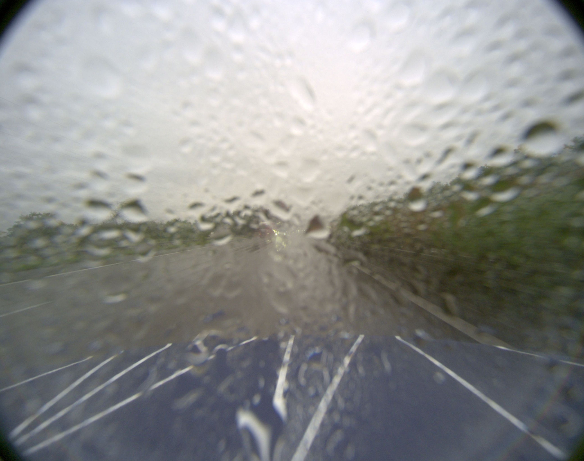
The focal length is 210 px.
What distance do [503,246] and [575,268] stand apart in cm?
71

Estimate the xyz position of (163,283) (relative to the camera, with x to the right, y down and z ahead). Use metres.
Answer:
(-4.29, 1.69, 6.77)

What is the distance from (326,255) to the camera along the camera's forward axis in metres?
12.8

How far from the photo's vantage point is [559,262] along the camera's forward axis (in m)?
2.71

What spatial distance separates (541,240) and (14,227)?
66911mm

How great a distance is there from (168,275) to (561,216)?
10391 millimetres

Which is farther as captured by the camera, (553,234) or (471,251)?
(471,251)

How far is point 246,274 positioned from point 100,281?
209 inches

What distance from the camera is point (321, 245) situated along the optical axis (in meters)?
21.0

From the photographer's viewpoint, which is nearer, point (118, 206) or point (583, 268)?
point (583, 268)

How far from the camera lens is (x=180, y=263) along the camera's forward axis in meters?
11.3

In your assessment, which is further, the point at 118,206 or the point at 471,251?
the point at 118,206

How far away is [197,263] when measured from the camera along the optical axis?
437 inches

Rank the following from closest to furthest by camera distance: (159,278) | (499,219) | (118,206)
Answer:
(499,219) → (159,278) → (118,206)

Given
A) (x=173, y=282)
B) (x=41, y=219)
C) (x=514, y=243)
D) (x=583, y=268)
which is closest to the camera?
(x=583, y=268)

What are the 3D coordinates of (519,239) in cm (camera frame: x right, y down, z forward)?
(335, 10, 304)

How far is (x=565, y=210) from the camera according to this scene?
2744 millimetres

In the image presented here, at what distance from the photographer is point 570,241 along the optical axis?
2.57 metres

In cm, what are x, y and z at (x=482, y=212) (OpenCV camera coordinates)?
(366, -39, 396)

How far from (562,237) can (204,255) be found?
15792 mm

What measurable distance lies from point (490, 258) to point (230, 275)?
24.0 feet

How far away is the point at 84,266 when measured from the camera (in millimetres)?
13286

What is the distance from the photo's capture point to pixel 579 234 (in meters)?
2.50
